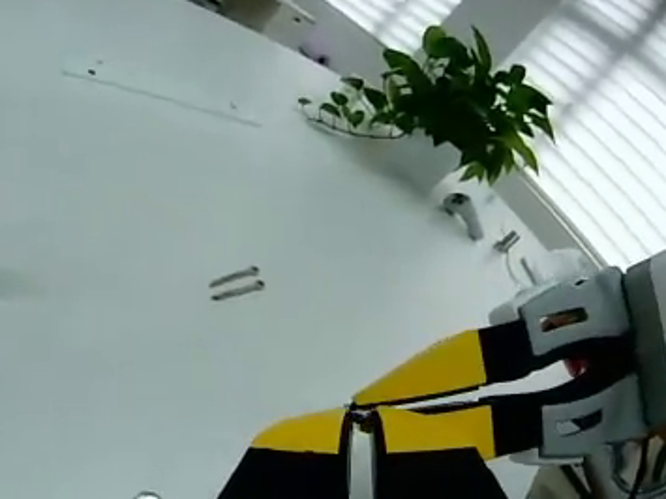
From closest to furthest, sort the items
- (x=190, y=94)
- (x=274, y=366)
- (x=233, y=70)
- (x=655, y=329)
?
(x=655, y=329), (x=274, y=366), (x=190, y=94), (x=233, y=70)

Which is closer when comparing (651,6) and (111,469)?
(111,469)

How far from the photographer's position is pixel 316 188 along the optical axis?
518mm

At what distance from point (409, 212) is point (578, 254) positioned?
0.933 metres

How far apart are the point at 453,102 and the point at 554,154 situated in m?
1.826

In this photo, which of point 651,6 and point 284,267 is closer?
point 284,267

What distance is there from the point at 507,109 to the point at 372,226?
44.6 cm

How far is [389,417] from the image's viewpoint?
0.101 metres

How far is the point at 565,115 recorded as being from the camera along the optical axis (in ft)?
6.815

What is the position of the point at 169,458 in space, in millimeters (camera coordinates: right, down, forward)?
(-85, 107, 172)

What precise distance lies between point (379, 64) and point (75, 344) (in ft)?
10.840

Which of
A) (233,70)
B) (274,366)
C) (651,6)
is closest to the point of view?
(274,366)

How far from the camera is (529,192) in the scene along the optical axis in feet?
7.097

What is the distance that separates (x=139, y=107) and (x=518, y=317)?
16.04 inches

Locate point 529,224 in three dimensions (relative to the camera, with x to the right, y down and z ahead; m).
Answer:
(1.171, -0.146, 2.159)

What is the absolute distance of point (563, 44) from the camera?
2.057 meters

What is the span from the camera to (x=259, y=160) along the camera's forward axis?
0.472 m

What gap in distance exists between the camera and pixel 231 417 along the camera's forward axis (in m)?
0.214

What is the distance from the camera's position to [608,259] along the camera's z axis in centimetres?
188.8

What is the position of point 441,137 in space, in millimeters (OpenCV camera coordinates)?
(209, -216, 727)

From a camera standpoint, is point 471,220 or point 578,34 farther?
point 578,34

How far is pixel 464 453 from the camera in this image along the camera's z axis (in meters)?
0.079

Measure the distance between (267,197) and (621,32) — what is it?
2.706m
